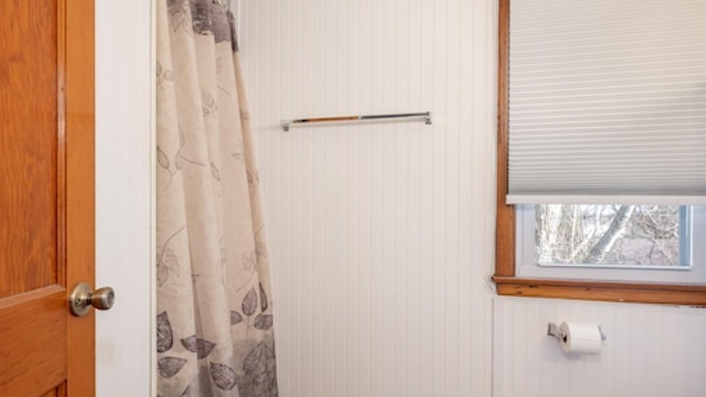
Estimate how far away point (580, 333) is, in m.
1.558
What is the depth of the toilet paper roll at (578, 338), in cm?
146.5
